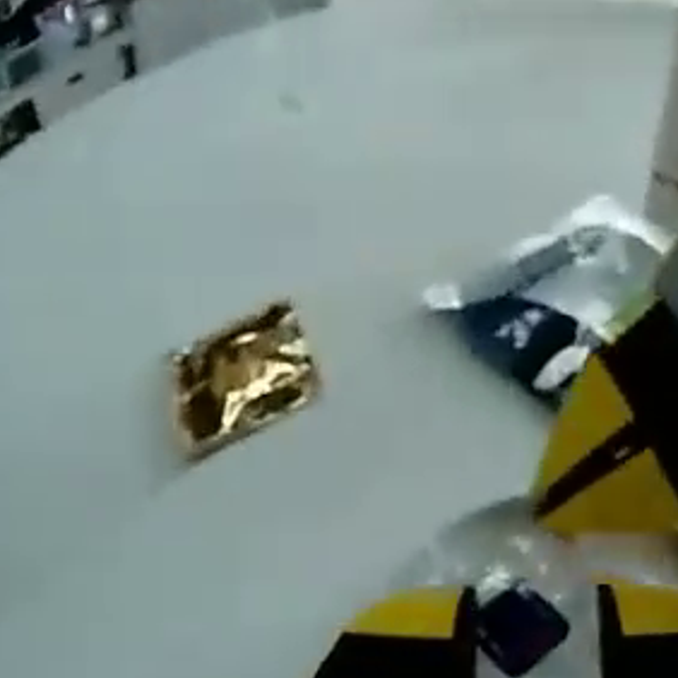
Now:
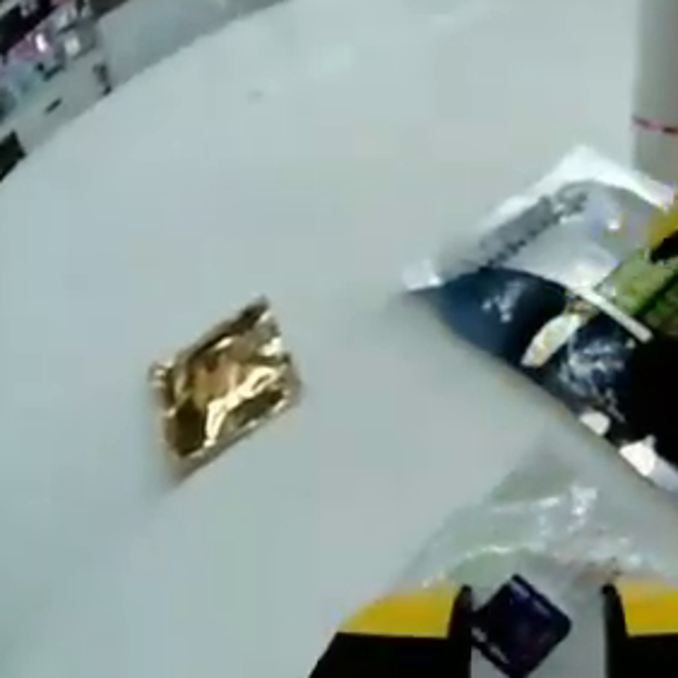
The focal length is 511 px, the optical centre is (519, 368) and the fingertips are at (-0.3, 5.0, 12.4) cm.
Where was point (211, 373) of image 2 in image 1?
[232, 364]
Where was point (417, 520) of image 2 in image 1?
[425, 520]
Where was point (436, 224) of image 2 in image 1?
[458, 247]
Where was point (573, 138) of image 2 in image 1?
[594, 182]
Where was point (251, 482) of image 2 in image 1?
[263, 474]
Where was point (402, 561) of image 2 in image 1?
[406, 555]
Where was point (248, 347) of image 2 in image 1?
[270, 344]
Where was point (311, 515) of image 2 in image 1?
[322, 508]
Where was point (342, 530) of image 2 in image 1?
[352, 524]
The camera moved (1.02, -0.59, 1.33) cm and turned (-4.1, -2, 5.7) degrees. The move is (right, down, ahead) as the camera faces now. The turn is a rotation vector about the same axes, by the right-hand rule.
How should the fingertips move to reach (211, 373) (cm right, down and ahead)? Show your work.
Same point in image 1: (232, 364)
Lens distortion: too large to triangulate
Estimated depth ≈ 17.7 cm
Right of the camera ≈ -12.3 cm
Down from the camera ≈ 0.2 cm
From the fingertips = (right, down, depth) - fingertips = (-12.3, 0.2, 17.7) - (-0.3, 5.0, 12.4) = (-12.0, -4.8, 5.3) cm
Is that point where the fingertips would close? no
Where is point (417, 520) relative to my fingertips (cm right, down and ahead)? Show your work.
Same point in image 1: (425, 520)
Lens distortion: small
Corrected for the turn = (425, 520) rotated by (4.1, 2, -5.7) degrees = (458, 488)
Shift in x = 458 - 417 = 41 px
Pixels from centre = 458 - 519 = -61 px
Depth = (focal length · move right - pixels from centre · move ahead) / shift = (511 · 1.02 - (-61) · 1.33) / 41 = (521.22 - (-81.13)) / 41 = 602.35 / 41 = 14.7 cm
Right of the camera ≈ -3.1 cm
Down from the camera ≈ 4.6 cm
From the fingertips = (right, down, depth) - fingertips = (-3.1, 4.6, 14.7) - (-0.3, 5.0, 12.4) = (-2.8, -0.4, 2.3) cm
Is that point where the fingertips would close? no
